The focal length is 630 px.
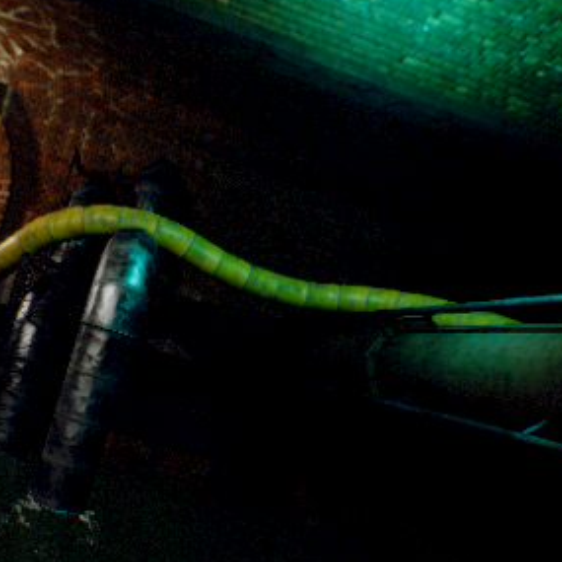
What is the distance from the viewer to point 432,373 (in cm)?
660

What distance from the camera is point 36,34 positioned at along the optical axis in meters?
9.80

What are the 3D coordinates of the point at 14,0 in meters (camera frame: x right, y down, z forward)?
(-3.74, -3.79, 8.91)

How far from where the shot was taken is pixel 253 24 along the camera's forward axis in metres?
7.44

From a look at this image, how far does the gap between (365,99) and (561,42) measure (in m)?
2.04

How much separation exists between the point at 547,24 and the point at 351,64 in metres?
1.90

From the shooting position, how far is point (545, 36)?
22.9 ft

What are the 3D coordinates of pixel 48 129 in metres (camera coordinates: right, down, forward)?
(-4.30, -2.70, 11.49)

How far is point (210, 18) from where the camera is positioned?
7.33 metres

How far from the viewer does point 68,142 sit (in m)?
11.6

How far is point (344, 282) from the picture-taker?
1270cm

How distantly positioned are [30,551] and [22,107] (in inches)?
327

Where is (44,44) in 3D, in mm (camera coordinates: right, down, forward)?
(-3763, -3614, 10041)

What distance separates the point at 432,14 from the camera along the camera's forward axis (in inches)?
274

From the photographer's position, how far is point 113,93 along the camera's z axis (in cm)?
1100

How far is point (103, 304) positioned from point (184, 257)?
2.30 meters

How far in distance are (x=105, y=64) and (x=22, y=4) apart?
5.04 ft
